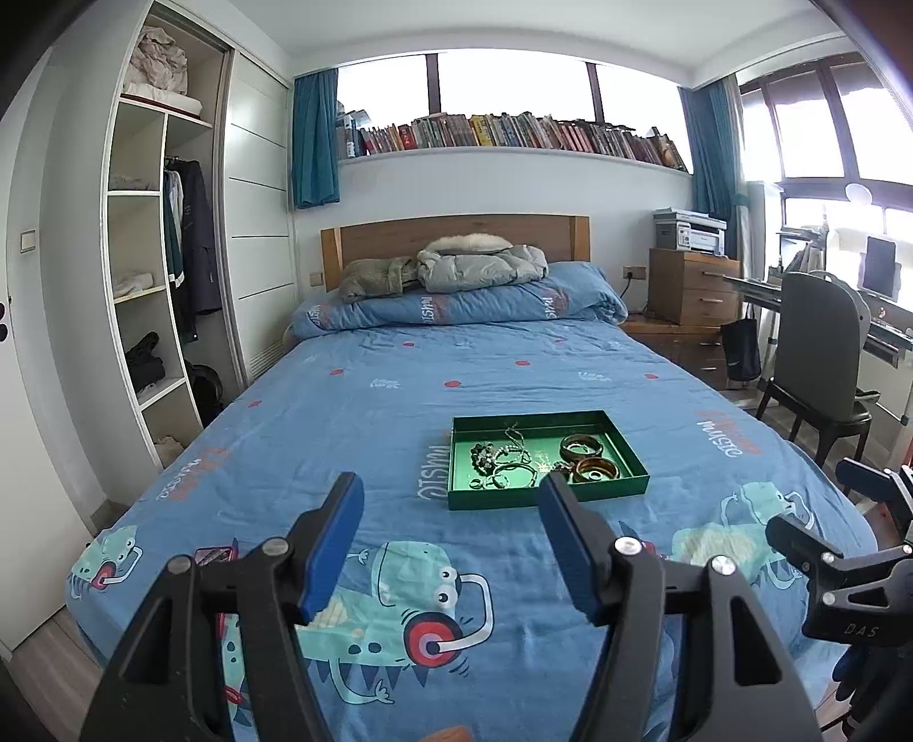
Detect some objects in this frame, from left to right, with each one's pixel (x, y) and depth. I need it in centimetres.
1. black bag: [206, 388]; 134.6 cm
2. teal curtain: [315, 173]; 167.5 cm
3. book: [407, 138]; 170.7 cm
4. grey jacket: [451, 270]; 147.8 cm
5. book: [477, 121]; 165.9 cm
6. green tray: [542, 434]; 64.1 cm
7. blue pillow: [575, 289]; 151.7 cm
8. brown bracelet: [595, 447]; 58.0 cm
9. brown bracelet: [609, 470]; 51.3 cm
10. white printer: [679, 229]; 155.4 cm
11. wooden drawer cabinet: [686, 287]; 158.4 cm
12. wooden drawer cabinet: [698, 350]; 169.4 cm
13. black bag: [739, 338]; 143.9 cm

